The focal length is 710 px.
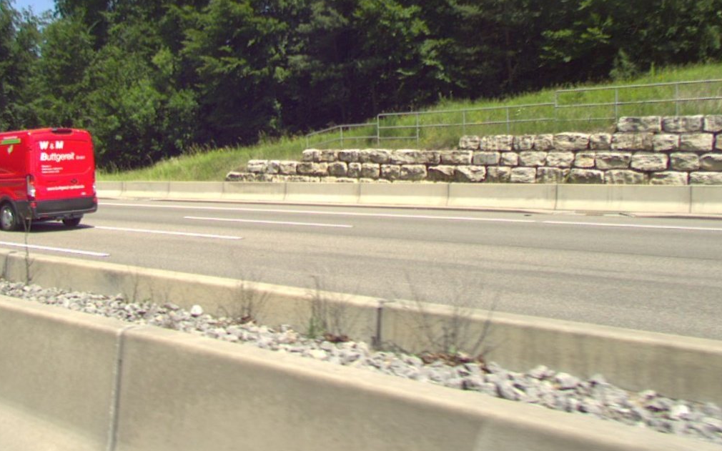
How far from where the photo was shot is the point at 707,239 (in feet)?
49.7

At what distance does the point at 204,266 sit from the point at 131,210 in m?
5.00

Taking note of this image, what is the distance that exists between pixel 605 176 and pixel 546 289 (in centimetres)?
1776

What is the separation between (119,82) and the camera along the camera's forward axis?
5215cm

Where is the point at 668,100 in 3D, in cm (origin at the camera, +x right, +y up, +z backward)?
(1104, 451, -2796)

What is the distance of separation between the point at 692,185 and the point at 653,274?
15540 mm

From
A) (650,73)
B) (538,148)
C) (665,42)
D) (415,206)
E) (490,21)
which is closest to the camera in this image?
(415,206)

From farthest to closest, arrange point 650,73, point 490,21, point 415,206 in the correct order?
1. point 490,21
2. point 650,73
3. point 415,206

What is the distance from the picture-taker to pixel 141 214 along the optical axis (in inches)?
591

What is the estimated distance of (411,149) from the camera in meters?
30.2

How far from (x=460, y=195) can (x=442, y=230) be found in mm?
7667

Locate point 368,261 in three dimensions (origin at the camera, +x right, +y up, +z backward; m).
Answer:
(0.09, -0.55, -11.55)

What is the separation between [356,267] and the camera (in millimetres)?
10852

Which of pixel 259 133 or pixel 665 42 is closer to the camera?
pixel 665 42

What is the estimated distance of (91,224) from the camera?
14.6 m

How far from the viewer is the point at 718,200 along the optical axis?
68.0 ft

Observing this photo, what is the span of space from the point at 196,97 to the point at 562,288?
140 ft

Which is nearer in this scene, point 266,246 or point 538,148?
point 266,246

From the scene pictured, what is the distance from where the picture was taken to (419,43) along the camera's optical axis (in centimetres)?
3681

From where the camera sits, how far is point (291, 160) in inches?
1399

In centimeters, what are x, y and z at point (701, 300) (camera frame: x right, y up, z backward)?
(361, -75, -852)

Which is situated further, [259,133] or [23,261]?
[259,133]

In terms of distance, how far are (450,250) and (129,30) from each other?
63.1 meters
